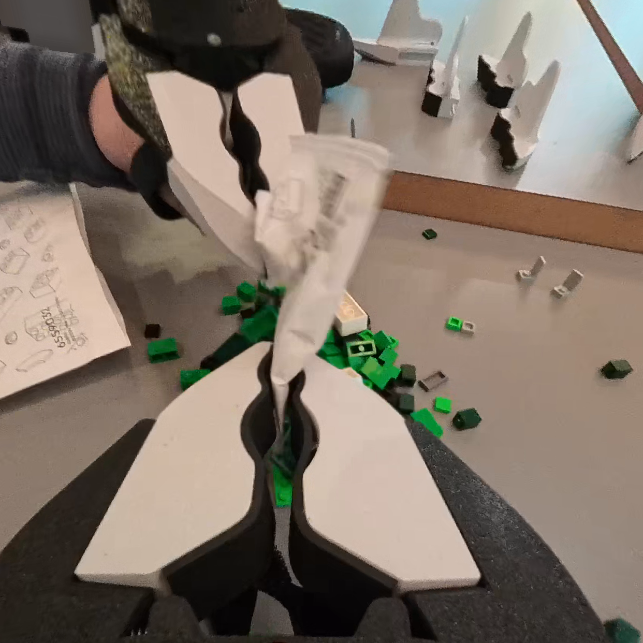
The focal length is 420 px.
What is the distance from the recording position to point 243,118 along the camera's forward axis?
0.185 metres

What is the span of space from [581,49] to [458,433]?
0.554m

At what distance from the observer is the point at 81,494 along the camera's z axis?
68mm

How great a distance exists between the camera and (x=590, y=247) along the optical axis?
34.4 cm

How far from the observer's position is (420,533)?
6.7cm

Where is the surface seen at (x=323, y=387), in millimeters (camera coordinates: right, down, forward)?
(0, 17, 105)

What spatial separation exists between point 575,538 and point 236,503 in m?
0.185

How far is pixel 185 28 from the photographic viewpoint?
7.40 inches

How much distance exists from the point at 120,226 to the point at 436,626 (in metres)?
0.326

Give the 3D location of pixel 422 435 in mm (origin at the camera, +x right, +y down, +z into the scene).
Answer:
(21, 25, 91)

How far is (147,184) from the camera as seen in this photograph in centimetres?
19.8

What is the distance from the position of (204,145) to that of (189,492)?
0.143 meters

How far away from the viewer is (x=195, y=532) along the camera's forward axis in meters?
0.063

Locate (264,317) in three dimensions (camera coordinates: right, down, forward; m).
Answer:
(-0.035, -0.001, 0.242)

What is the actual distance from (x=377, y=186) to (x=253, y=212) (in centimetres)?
7.2

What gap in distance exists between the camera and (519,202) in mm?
337

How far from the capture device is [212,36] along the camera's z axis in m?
0.191
